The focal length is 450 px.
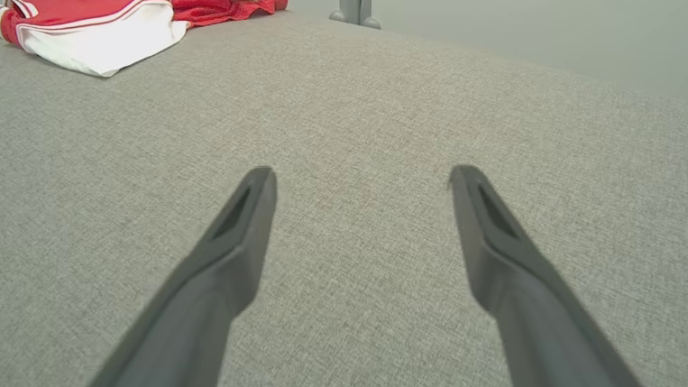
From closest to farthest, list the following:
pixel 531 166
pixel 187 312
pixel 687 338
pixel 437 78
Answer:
pixel 187 312 < pixel 687 338 < pixel 531 166 < pixel 437 78

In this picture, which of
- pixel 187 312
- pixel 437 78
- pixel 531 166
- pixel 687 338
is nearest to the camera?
pixel 187 312

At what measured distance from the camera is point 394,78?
1.153ft

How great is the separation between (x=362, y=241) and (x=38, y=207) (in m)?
0.197

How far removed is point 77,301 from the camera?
0.732ft

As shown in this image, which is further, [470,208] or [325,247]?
[325,247]

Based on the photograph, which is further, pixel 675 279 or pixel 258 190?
pixel 675 279

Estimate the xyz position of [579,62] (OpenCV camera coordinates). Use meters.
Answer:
(0.349, -0.193, 0.636)

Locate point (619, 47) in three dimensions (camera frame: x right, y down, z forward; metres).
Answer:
(0.386, -0.203, 0.593)

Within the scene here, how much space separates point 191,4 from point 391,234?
1.216ft

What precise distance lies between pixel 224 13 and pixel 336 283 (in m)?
0.377

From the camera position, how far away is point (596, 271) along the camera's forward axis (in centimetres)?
21.0

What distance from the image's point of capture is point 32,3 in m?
0.525

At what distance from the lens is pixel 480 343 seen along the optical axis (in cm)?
18.8

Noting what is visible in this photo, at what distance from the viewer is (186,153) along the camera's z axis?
0.931 feet

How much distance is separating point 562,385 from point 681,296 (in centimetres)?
18.3

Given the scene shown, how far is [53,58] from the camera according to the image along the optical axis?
387 millimetres

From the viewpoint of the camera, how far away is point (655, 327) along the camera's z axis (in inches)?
7.48

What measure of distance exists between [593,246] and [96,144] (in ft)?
1.006

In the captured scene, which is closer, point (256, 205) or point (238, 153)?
point (256, 205)

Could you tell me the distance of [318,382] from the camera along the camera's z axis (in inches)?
7.27

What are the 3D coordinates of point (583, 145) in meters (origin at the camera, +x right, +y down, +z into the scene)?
(0.153, -0.030, 0.280)
